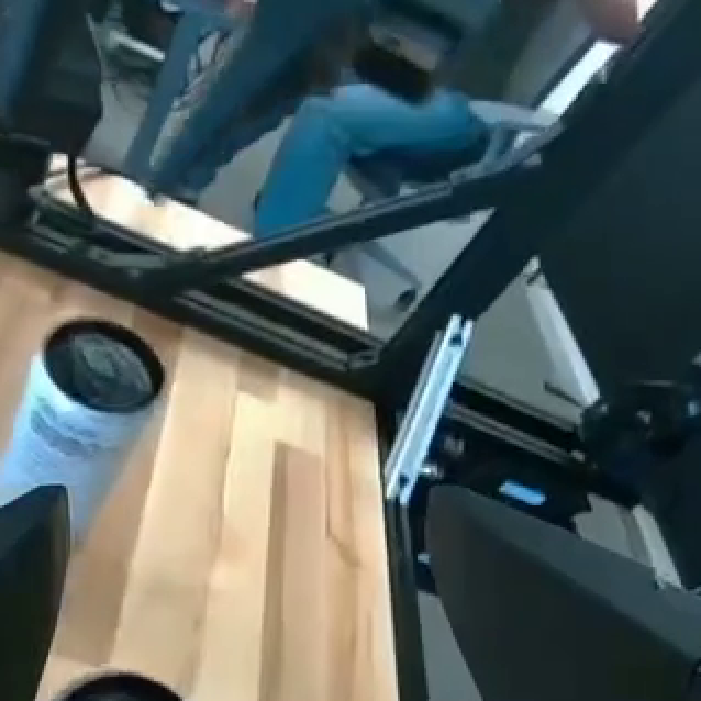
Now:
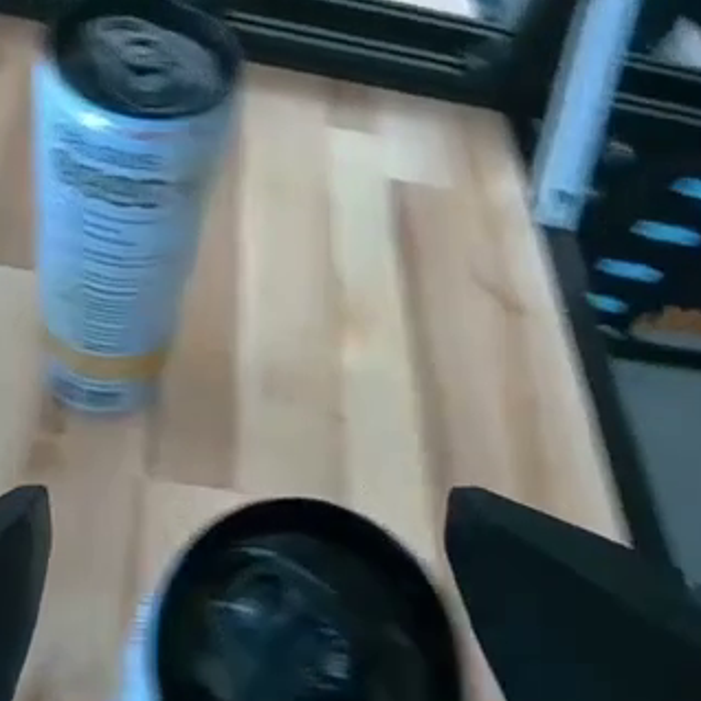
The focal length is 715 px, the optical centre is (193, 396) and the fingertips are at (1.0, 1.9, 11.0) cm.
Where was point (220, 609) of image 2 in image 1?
out of view
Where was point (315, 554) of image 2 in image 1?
out of view
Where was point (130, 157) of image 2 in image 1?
[80, 428]
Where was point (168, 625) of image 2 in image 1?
out of view
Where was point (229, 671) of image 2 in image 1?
out of view
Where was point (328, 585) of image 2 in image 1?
out of view
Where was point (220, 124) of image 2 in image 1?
[147, 411]
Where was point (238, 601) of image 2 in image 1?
out of view
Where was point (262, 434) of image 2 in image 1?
[136, 629]
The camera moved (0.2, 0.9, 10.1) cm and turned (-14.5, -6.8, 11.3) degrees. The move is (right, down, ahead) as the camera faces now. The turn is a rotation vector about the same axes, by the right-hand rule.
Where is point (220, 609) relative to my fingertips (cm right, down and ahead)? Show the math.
Same point in image 1: out of view, so can't triangulate
Estimated depth ≈ 12.0 cm
Right of the camera = (x - centre x) * depth / focal length = (220 - 193) * 12.0 / 715 = 0.5 cm
Down from the camera = (y - centre y) * depth / focal length = (609 - 396) * 12.0 / 715 = 3.6 cm
From the fingertips = (right, down, depth) - fingertips = (0.5, 3.6, 12.0) - (1.0, 1.9, 11.0) = (-0.5, 1.7, 1.0) cm
Between the fingers? no
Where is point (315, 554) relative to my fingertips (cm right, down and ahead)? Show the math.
Same point in image 1: out of view, so can't triangulate
Estimated depth ≈ 12.8 cm
Right of the camera = (x - centre x) * depth / focal length = (315 - 193) * 12.8 / 715 = 2.2 cm
Down from the camera = (y - centre y) * depth / focal length = (554 - 396) * 12.8 / 715 = 2.8 cm
From the fingertips = (right, down, depth) - fingertips = (2.2, 2.8, 12.8) - (1.0, 1.9, 11.0) = (1.2, 0.9, 1.8) cm
Between the fingers? maybe
